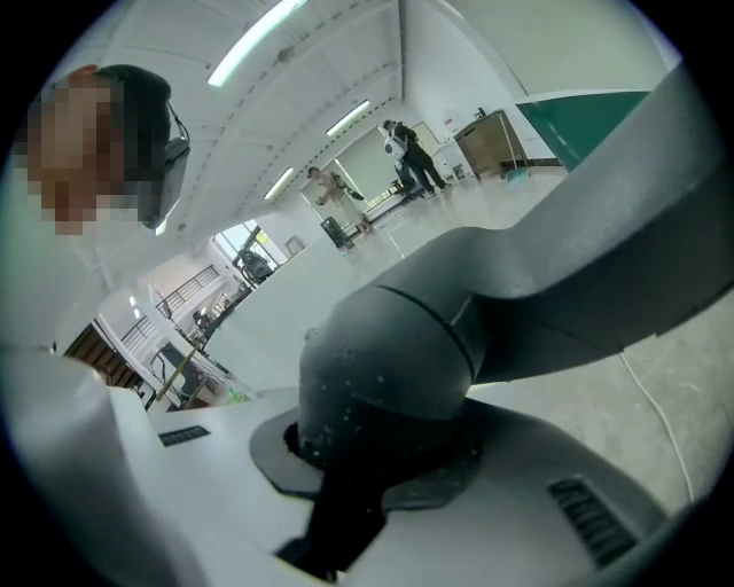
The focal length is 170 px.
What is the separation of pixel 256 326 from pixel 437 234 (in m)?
1.502

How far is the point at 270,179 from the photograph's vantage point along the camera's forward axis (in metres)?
3.823

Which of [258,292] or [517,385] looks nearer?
[517,385]

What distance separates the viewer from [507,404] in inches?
12.54

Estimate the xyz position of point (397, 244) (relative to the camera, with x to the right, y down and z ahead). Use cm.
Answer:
(29.0, -56.1, 190.8)

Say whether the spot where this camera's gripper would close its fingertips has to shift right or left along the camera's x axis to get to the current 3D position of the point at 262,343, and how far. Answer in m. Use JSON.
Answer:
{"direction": "left", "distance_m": 0.594}

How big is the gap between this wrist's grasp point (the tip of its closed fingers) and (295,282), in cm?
122.3

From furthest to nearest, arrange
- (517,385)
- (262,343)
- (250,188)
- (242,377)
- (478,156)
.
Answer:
(250,188) > (478,156) > (242,377) > (262,343) > (517,385)

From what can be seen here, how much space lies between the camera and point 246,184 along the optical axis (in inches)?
125.87

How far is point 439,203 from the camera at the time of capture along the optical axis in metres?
2.301

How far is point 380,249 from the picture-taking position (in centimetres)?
222.8

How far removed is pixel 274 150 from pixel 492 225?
175.49 inches

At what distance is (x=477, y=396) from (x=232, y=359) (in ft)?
4.421

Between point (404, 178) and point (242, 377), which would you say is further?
point (404, 178)

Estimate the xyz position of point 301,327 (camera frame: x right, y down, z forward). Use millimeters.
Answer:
(-467, 219, 1085)

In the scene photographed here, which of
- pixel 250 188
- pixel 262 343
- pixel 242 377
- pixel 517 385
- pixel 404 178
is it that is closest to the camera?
pixel 517 385

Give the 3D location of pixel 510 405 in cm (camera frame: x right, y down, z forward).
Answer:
(34.0, 27.2, 31.1)

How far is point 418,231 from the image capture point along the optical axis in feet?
6.003

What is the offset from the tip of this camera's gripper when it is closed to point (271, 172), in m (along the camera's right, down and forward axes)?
(-2.605, -3.218, 3.473)

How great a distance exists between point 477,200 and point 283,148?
423.6cm

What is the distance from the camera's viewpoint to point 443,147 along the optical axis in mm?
2908

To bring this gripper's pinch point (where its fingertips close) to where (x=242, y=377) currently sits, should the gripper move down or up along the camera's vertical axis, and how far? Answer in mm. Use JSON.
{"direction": "down", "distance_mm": 607}

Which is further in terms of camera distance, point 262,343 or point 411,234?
point 411,234

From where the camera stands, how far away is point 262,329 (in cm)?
85.8

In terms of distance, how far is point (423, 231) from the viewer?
1711mm

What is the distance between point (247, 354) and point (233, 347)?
9.8 centimetres

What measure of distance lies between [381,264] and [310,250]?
0.695 m
